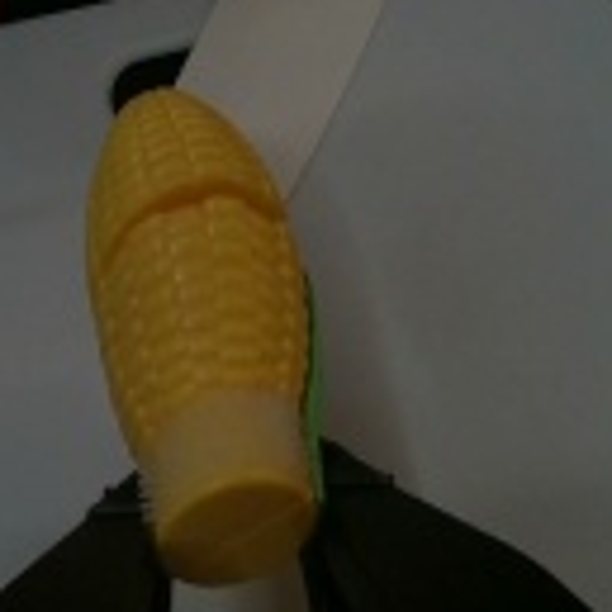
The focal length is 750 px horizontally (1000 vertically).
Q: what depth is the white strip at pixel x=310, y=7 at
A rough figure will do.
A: 10 inches
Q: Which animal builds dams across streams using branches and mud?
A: The beaver
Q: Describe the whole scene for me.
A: A yellow toy corn cob with a bit of green along one side is near the dark fingers of a gripper. A pale, flat strip lies behind it on a greyish-white surface. The picture is dim and a little blurry.
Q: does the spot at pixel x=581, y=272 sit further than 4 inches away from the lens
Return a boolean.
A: true
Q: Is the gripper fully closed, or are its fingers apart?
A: The gripper's dark fingers are apart, with a gap between them.
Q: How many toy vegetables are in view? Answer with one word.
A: One
